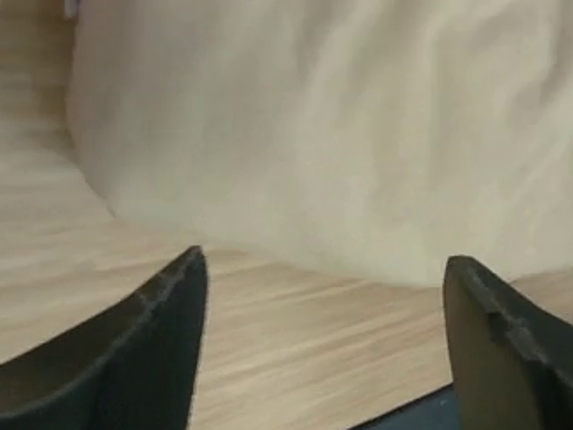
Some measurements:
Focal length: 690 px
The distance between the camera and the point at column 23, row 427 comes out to 64 mm.
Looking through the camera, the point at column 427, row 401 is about 414 mm away.
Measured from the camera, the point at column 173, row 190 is 194 mm away.
